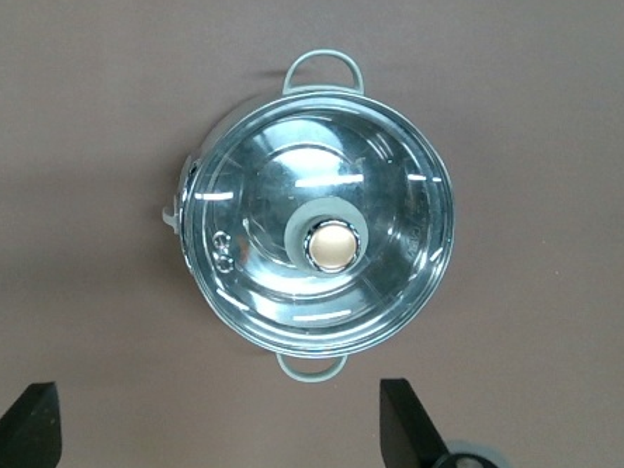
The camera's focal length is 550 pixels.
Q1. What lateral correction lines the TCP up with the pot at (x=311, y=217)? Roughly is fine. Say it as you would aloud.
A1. Right by fifty-eight millimetres.

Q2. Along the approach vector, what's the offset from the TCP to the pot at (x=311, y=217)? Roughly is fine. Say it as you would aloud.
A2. Two hundred eighty-four millimetres.

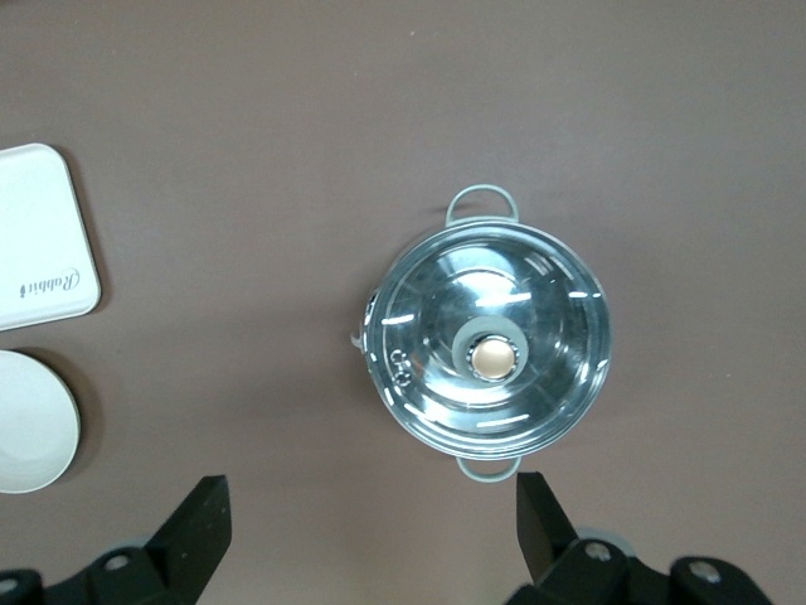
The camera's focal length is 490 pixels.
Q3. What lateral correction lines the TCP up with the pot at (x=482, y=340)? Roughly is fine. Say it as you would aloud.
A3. Right by eighty-two millimetres.

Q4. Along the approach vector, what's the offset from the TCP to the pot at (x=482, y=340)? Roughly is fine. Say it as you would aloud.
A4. Two hundred seventy-six millimetres.

